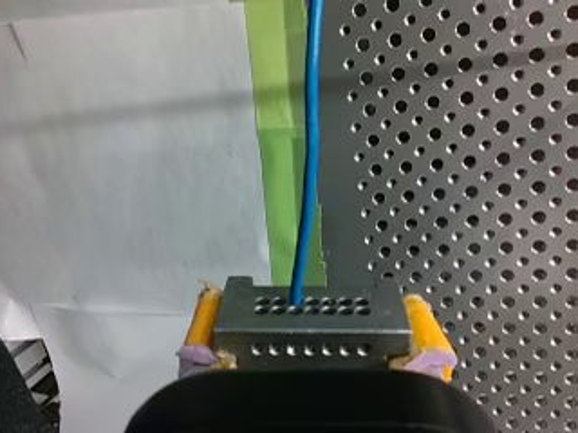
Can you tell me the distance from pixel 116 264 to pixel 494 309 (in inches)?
12.37

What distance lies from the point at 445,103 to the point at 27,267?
15.94 inches

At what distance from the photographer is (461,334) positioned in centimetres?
38.8

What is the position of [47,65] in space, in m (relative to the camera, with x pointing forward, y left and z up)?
(0.426, 0.183, 0.115)

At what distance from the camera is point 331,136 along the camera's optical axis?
36.9cm

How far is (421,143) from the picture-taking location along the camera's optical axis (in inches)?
13.89

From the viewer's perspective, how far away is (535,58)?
1.052 ft

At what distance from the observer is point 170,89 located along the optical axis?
0.400 meters

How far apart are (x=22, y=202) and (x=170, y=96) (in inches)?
7.35

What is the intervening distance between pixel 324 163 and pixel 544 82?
0.145 meters

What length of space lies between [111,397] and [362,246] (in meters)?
0.312

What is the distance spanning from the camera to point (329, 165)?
0.376 metres

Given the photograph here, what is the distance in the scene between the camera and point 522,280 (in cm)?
36.2

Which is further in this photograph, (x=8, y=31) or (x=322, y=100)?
(x=8, y=31)

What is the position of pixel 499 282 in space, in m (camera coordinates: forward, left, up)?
(0.367, -0.144, -0.045)

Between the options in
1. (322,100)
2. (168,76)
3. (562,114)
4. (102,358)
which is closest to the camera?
(562,114)

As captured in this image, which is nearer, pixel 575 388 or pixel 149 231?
pixel 575 388

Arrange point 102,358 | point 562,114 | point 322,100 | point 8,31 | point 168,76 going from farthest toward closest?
point 102,358
point 8,31
point 168,76
point 322,100
point 562,114

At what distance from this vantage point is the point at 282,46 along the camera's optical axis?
36.0 centimetres

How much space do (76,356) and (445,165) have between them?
1.334 ft

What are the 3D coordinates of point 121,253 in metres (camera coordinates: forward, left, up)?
(0.475, 0.144, -0.032)

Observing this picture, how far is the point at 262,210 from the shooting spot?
1.329 ft

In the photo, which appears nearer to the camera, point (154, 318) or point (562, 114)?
point (562, 114)
